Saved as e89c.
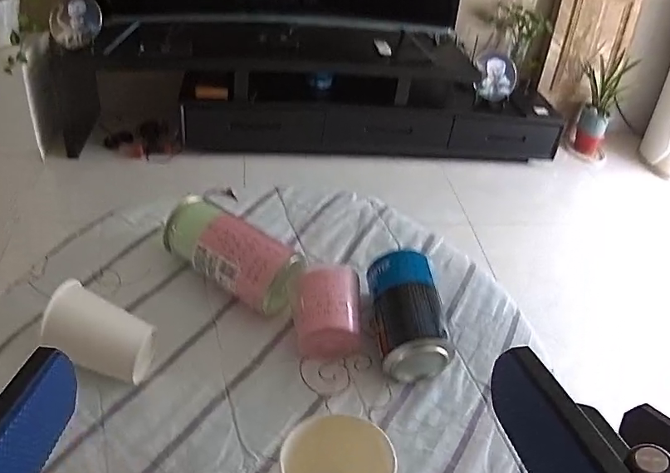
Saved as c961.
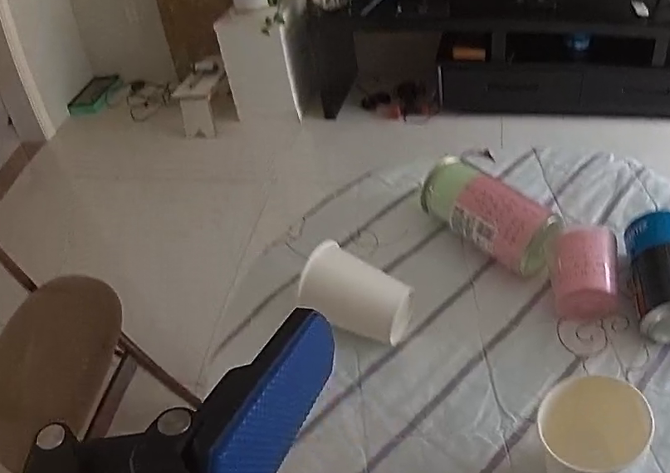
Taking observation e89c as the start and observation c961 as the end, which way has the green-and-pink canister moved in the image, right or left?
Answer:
Right.
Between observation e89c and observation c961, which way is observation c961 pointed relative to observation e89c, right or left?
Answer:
Left.
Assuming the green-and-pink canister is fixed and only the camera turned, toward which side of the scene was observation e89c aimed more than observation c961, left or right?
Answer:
Right.
